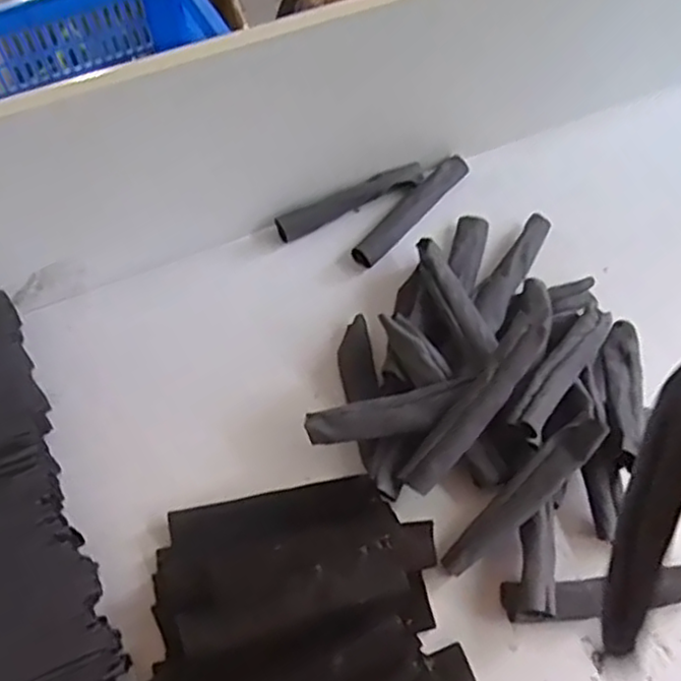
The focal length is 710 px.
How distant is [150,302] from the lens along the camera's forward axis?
763 millimetres

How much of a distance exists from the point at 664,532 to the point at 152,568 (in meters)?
0.44

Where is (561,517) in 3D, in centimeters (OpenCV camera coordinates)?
(20.9, 16.8, 67.3)

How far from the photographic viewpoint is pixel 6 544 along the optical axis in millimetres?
607

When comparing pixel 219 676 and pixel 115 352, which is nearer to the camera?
pixel 219 676

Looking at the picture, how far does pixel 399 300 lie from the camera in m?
0.76

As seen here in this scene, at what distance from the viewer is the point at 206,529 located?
24.73 inches

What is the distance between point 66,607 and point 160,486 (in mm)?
142

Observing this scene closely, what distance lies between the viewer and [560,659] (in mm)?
603

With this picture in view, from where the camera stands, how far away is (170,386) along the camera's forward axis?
735 millimetres

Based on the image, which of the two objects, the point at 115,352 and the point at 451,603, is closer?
the point at 451,603

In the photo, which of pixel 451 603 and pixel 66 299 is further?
pixel 66 299

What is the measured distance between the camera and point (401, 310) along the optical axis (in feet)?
2.47

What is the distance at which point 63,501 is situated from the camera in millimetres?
664

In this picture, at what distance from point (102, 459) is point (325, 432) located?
225 millimetres

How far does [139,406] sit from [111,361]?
0.191 feet

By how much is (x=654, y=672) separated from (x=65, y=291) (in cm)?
66.6

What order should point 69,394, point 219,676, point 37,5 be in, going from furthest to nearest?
1. point 37,5
2. point 69,394
3. point 219,676

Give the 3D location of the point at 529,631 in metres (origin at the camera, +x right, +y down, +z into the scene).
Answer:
(0.162, 0.251, 0.612)

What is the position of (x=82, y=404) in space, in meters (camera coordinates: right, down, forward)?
(-0.260, 0.064, 0.718)

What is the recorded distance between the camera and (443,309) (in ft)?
2.33

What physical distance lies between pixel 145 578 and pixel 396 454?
25.1 centimetres

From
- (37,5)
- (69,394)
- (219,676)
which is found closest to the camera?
(219,676)
